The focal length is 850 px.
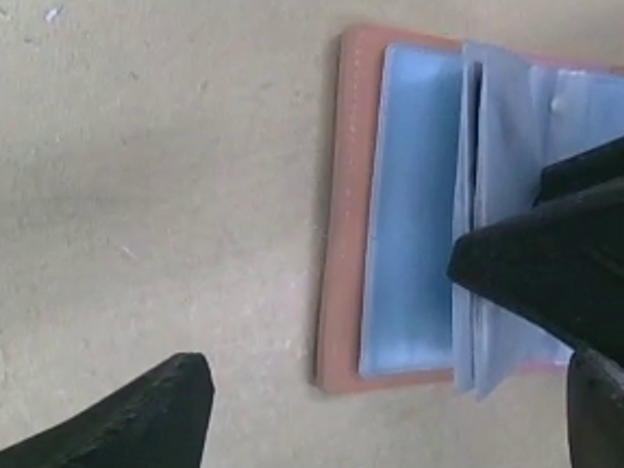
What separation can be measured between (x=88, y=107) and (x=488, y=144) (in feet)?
0.369

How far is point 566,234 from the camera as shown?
0.195 meters

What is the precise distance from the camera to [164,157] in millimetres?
219

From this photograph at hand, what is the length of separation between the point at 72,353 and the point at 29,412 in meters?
0.017

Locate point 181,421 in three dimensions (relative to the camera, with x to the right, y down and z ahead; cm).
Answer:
(-1.9, 2.8, 13.3)

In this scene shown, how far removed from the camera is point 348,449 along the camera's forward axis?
0.830 feet

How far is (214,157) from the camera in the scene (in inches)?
8.85

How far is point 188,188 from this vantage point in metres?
0.223

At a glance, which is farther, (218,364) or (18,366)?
(218,364)

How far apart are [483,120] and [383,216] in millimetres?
42

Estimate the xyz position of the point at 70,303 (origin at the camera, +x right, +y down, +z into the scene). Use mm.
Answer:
(-57, 17, 214)

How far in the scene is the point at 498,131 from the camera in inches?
9.93

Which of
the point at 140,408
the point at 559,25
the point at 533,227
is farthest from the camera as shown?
the point at 559,25

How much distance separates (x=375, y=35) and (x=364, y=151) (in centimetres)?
3.3

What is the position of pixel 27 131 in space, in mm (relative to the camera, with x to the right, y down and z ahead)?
(-65, -24, 206)

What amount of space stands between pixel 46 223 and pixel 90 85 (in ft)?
0.112

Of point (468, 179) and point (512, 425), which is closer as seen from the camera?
point (468, 179)

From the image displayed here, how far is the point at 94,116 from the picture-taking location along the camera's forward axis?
0.692ft

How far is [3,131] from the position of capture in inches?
8.00

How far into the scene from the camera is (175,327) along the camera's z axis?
0.226 m

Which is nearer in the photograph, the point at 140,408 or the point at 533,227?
the point at 140,408

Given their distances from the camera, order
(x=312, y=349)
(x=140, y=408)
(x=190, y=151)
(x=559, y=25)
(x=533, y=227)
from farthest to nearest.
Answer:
(x=559, y=25)
(x=312, y=349)
(x=190, y=151)
(x=533, y=227)
(x=140, y=408)

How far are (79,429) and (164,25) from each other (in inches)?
5.18
